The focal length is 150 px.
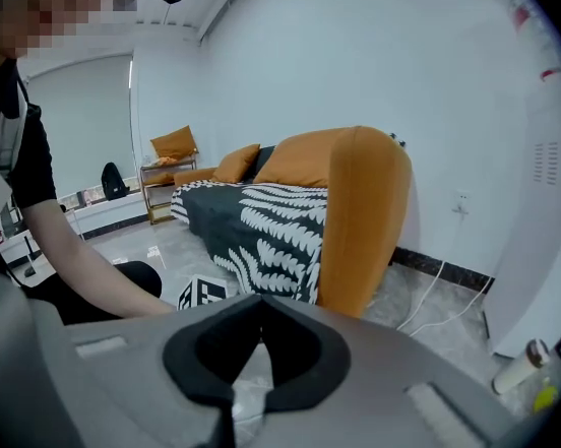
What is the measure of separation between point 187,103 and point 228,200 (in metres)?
2.064

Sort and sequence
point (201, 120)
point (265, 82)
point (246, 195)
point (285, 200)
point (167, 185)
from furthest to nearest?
1. point (201, 120)
2. point (167, 185)
3. point (265, 82)
4. point (246, 195)
5. point (285, 200)

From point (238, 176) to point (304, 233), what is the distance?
94.7 centimetres

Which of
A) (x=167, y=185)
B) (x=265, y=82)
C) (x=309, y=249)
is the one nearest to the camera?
(x=309, y=249)

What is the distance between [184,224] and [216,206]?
3.885ft

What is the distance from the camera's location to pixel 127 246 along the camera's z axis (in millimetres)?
983

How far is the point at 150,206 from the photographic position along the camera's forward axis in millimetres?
1485

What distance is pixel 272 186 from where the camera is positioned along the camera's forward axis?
2.150 feet

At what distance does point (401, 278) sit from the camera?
2.031 ft

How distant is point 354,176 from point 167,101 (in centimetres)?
244.2

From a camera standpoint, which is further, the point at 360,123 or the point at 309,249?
the point at 360,123

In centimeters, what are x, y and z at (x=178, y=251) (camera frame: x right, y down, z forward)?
(-70.6, 19.7, 92.8)

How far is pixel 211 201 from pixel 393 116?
0.910m

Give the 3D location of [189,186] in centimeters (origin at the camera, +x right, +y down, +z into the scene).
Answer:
(-79.4, -33.1, 118.9)

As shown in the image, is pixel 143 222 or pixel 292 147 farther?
pixel 143 222

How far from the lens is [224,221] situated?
0.472 meters

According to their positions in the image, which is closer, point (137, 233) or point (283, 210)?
point (283, 210)

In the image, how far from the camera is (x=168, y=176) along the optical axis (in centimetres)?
142.2

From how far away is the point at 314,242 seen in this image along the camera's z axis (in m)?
0.270

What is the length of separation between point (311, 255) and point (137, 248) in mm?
1417

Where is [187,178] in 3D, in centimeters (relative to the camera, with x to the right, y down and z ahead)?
(-90.6, -45.0, 131.0)

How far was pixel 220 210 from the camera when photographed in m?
0.499

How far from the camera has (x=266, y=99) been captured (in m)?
1.008
